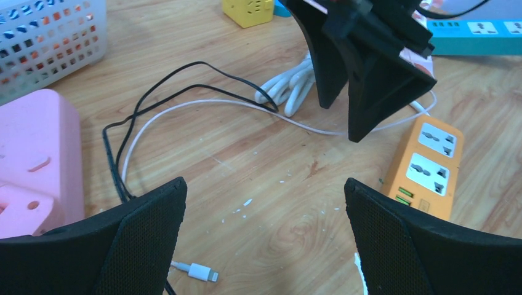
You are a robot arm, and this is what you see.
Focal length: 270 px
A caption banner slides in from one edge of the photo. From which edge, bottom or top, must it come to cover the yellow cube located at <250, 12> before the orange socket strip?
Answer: top
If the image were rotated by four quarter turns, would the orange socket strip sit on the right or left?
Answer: right
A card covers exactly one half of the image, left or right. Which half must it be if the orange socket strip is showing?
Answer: left
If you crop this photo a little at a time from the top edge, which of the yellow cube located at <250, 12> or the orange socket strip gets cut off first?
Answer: the yellow cube
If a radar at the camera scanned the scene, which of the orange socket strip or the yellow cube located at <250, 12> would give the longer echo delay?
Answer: the yellow cube
